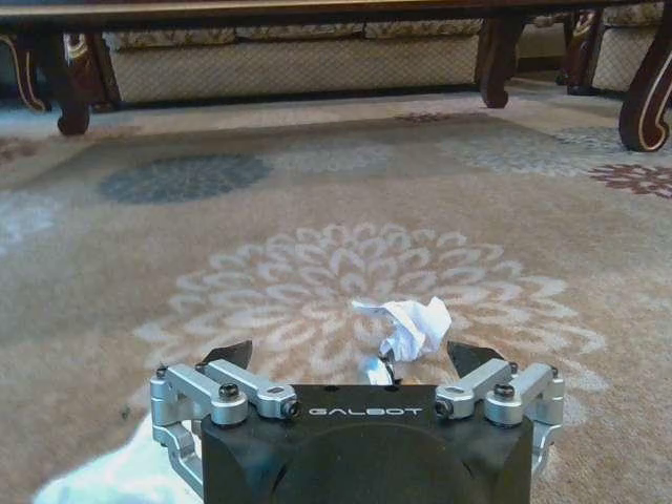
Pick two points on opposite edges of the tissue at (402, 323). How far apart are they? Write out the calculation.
Physical size ≈ 5.1 cm
Opposite edges: (401, 301), (404, 361)
Size in pixels = √((404 - 401)² + (361 - 301)²) = 60 px
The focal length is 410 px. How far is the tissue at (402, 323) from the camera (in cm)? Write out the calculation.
Depth = focal length × physical size / size in pixels = 410 × 5.1 / 60 = 34.9 cm
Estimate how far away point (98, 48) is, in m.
1.718
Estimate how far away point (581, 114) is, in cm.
136.4
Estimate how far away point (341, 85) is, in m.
1.893
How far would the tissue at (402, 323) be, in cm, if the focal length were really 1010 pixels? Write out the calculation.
Depth = focal length × physical size / size in pixels = 1010 × 5.1 / 60 = 85.8 cm
